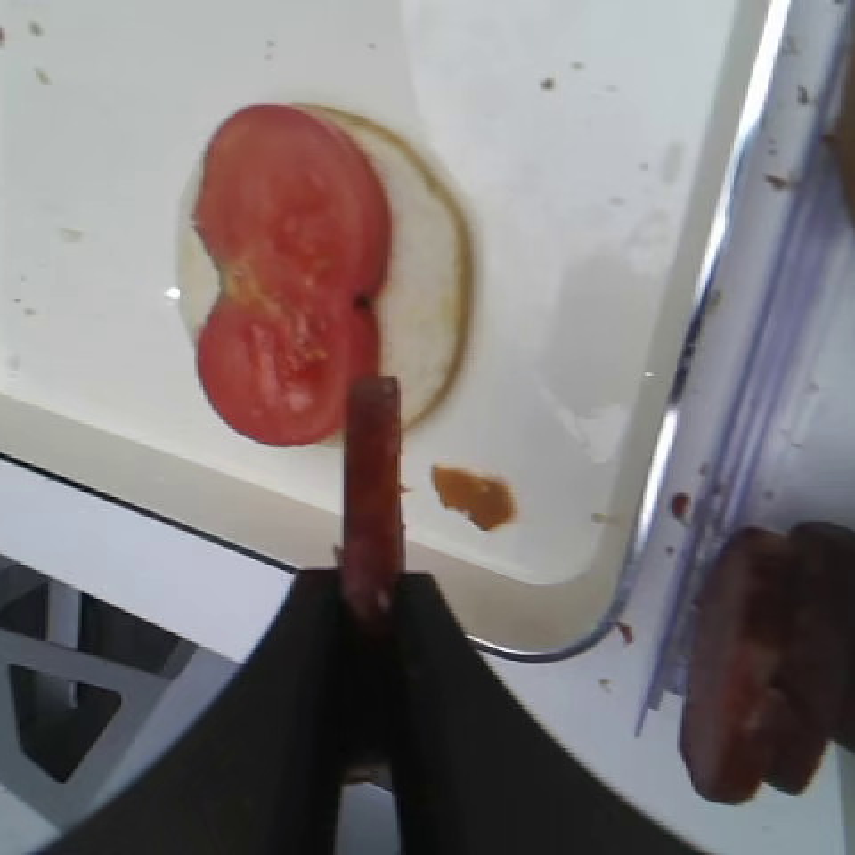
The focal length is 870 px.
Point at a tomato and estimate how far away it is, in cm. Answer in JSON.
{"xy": [289, 212], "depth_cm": 22.6}
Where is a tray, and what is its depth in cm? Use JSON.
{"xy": [48, 123], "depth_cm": 27.7}
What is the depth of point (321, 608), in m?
0.103
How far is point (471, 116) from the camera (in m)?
0.222
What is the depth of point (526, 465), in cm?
23.9
